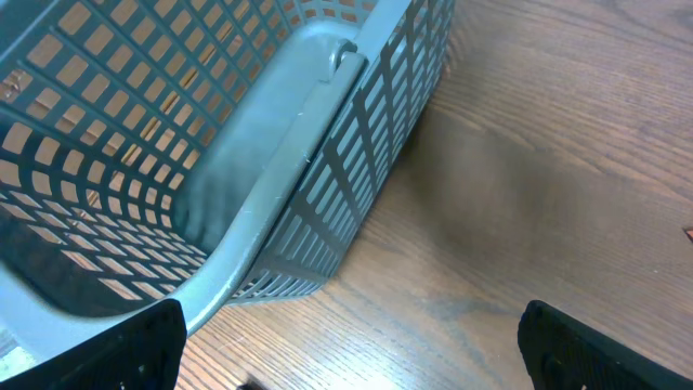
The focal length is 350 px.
Measured left/right from the fingertips, the grey basket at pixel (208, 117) sits 17.8 cm left.
The axial distance from the jaws to the grey basket is 37.0 cm.
